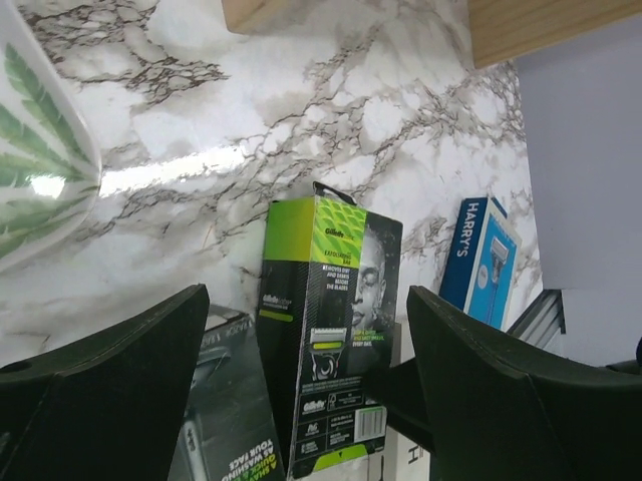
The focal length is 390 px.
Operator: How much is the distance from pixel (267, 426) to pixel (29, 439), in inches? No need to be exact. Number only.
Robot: 7
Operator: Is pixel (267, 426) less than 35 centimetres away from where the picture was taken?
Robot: Yes
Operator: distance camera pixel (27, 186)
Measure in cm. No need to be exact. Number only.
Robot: 19
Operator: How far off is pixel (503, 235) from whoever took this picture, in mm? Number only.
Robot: 500
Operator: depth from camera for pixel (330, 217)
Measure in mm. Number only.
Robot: 262
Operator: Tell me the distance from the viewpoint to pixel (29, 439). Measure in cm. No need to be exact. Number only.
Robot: 6
